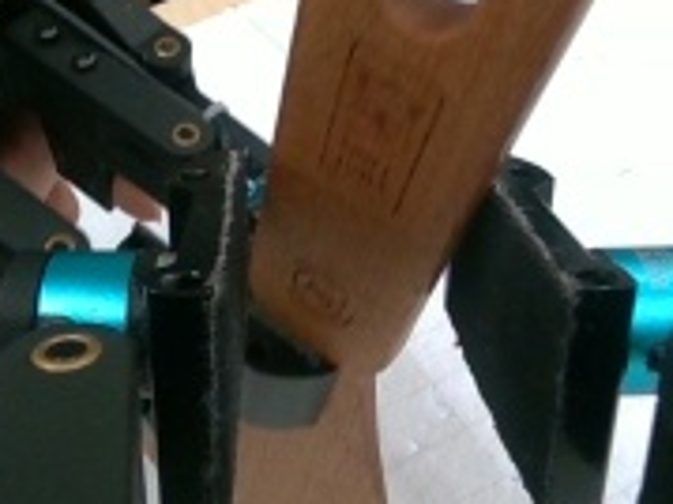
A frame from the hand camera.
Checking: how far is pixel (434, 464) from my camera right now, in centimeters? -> 24.8 cm
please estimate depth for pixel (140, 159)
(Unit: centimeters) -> 16.0 cm
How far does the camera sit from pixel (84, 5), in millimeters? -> 158 mm
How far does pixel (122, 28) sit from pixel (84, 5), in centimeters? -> 1.0 cm
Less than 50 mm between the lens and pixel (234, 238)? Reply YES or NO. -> NO
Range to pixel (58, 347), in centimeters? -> 6.9 cm
